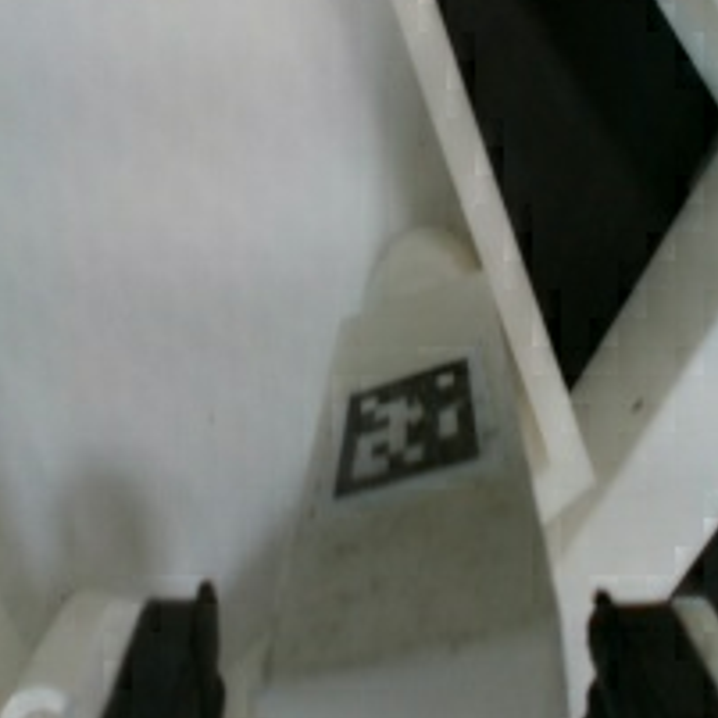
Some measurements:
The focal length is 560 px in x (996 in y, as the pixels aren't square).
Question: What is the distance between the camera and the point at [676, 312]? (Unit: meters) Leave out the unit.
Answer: 0.117

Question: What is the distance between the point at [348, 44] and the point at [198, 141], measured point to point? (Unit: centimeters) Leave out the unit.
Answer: 3.9

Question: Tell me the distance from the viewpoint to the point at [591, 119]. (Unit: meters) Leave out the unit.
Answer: 0.126

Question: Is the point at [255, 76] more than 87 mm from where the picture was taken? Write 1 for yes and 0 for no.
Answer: 1

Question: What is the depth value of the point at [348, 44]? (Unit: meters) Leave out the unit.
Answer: 0.128

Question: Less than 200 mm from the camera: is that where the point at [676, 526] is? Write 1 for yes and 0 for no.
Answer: 1

